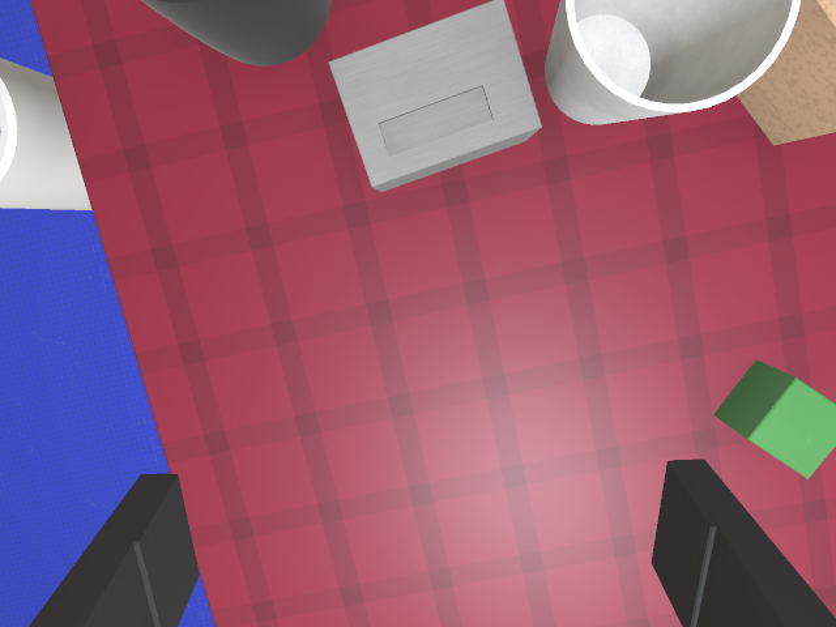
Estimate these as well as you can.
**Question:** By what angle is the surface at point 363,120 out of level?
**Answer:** 0°

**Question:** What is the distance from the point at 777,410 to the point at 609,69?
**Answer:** 7.9 in

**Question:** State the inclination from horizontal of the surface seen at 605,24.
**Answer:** 0°

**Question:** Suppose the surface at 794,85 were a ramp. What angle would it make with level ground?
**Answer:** 90°

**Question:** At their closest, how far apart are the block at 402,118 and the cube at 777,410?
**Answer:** 7.3 in

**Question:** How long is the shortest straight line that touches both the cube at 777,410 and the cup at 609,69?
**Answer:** 6.1 in

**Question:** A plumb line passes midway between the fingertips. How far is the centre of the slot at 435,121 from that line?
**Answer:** 4.0 in

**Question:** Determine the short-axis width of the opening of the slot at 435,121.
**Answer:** 0.6 in

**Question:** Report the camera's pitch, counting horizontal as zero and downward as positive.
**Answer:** 81°

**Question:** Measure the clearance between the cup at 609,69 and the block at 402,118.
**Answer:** 0.5 in

